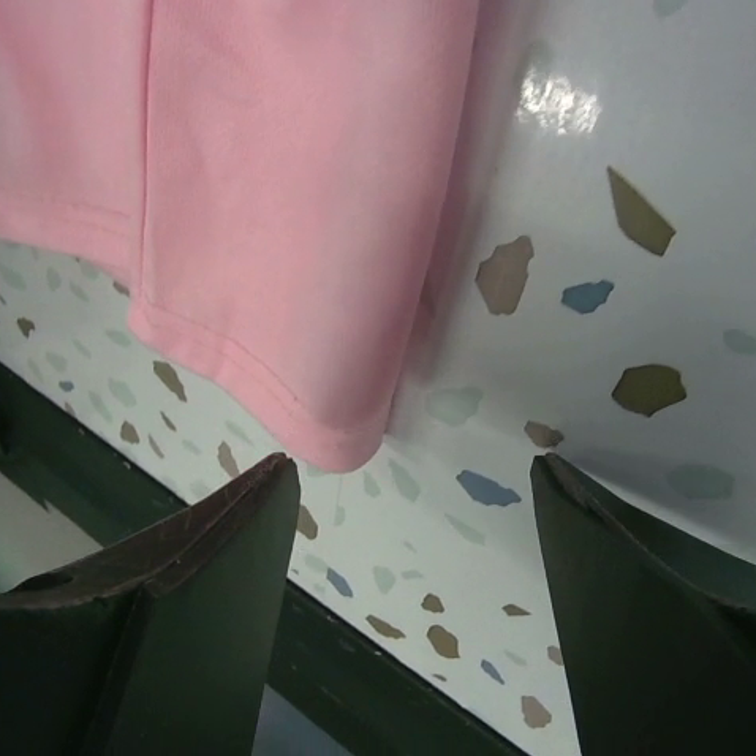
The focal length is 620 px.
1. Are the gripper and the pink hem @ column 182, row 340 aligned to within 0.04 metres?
No
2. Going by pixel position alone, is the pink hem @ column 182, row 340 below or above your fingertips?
Above
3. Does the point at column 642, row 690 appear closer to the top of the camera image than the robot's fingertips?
No
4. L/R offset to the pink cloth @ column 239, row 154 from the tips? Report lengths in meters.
0.043 metres to the left
